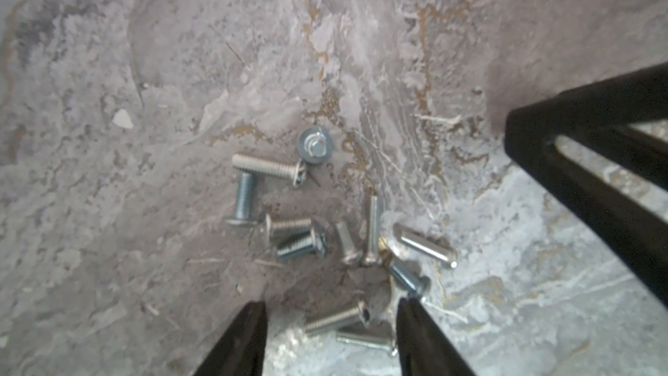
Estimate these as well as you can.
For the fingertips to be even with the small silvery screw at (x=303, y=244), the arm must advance 1 cm.
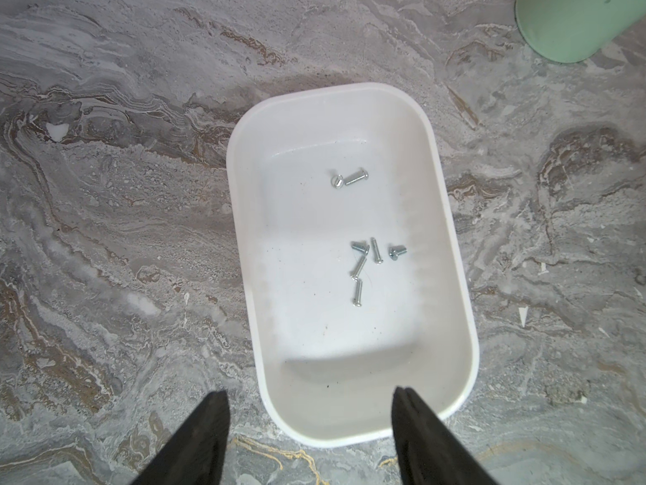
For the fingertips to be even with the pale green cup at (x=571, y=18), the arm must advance 25 cm.
